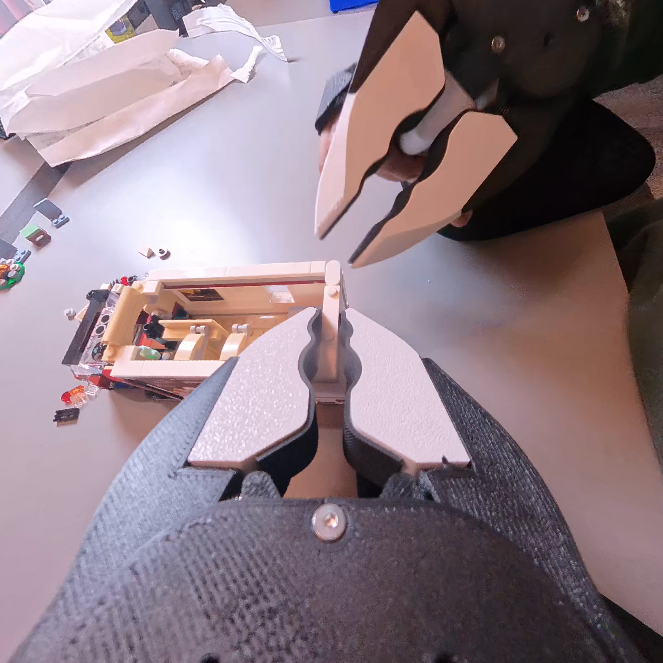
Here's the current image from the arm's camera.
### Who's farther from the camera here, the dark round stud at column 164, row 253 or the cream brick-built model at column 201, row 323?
Farther: the dark round stud

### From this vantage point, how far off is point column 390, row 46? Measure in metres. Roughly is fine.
The camera is 0.11 metres from point column 390, row 46.

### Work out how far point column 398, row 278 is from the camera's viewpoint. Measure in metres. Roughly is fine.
I'd estimate 0.22 metres.

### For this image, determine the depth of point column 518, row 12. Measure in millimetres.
About 113 millimetres from the camera.

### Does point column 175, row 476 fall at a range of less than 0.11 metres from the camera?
yes

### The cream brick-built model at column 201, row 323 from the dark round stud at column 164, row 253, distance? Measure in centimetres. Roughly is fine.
approx 16 centimetres

